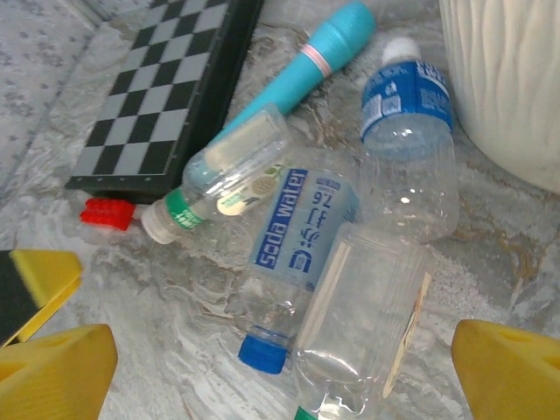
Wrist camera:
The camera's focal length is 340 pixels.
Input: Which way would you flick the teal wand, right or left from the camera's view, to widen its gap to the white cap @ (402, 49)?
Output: left
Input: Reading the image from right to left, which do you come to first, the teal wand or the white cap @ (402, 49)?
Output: the white cap
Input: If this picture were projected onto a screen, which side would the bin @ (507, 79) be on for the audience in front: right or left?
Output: right
